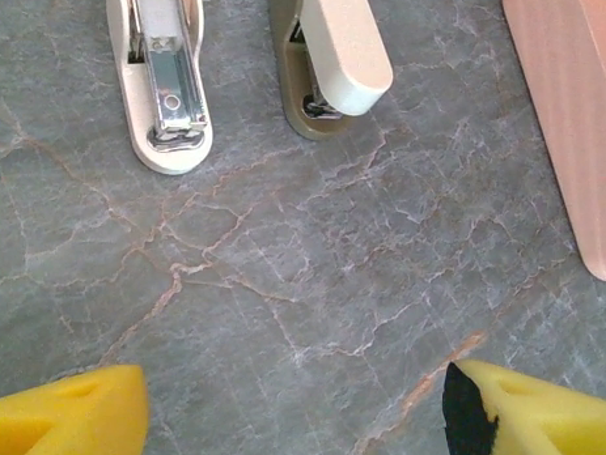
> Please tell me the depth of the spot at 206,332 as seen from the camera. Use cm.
17.6 cm.
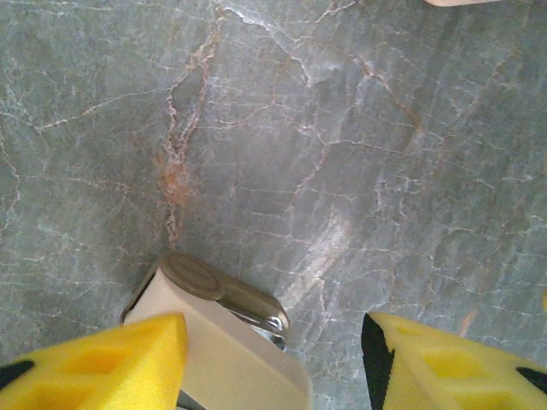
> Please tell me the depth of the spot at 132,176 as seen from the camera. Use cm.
11.6 cm.
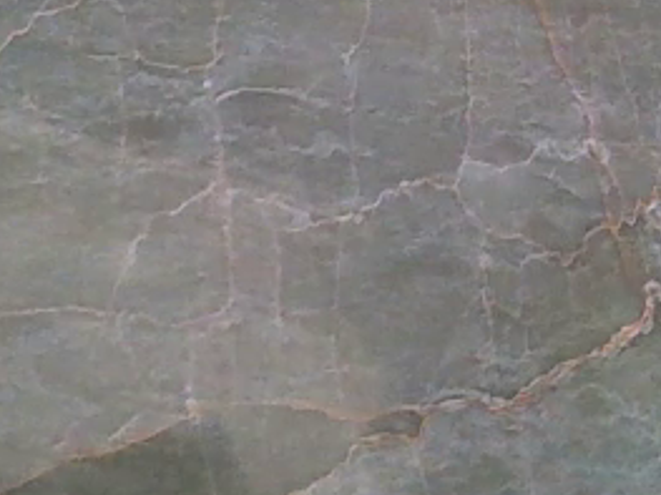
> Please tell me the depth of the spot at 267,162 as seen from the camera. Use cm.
14.4 cm.
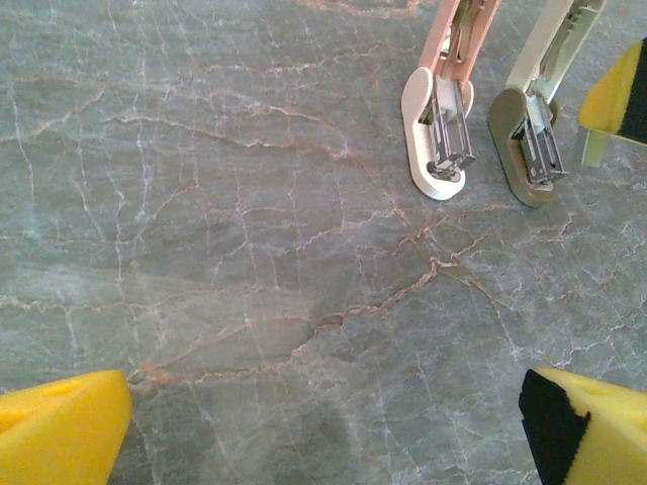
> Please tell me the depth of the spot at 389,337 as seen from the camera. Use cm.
16.0 cm.
